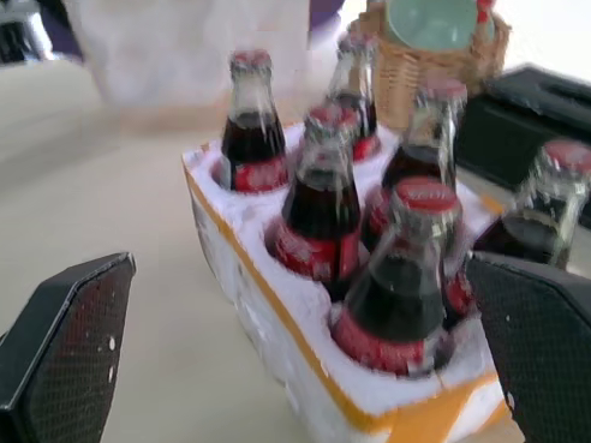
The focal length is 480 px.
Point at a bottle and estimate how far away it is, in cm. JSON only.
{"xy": [252, 167], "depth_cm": 32.6}
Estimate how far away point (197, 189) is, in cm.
34.4
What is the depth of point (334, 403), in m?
0.227
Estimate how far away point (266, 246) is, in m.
0.293
